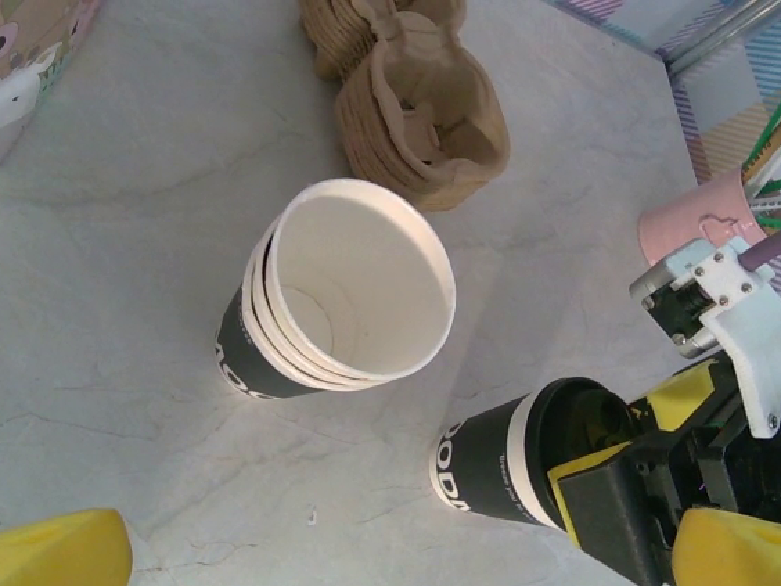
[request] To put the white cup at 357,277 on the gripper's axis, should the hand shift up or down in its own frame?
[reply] down
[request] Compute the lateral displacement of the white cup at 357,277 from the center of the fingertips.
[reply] left: 22 millimetres
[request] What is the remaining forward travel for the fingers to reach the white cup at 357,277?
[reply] 207 millimetres
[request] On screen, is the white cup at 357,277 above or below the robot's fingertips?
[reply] above
